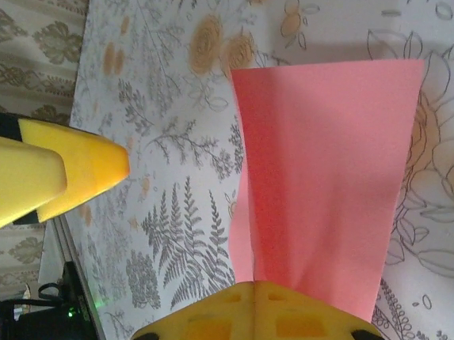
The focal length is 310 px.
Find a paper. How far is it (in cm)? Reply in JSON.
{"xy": [328, 127], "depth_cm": 12.6}
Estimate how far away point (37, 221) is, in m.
0.168
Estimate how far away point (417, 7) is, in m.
0.110
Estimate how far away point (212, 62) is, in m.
0.205
